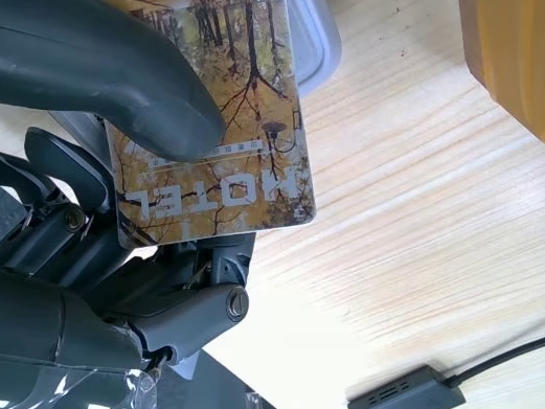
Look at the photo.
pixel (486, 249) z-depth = 26.6 centimeters
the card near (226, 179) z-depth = 12.6 centimeters
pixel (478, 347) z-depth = 33.8 centimeters
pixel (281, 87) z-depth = 12.1 centimeters
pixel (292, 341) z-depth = 28.9 centimeters
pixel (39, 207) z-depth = 14.2 centimeters
